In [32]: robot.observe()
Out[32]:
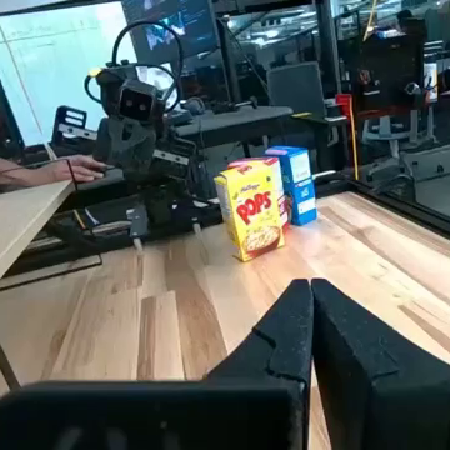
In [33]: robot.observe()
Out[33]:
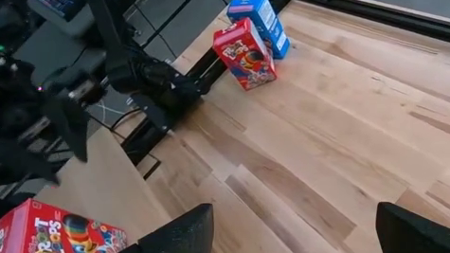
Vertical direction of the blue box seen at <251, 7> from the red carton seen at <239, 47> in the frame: up
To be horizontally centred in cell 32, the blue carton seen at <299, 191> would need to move left.
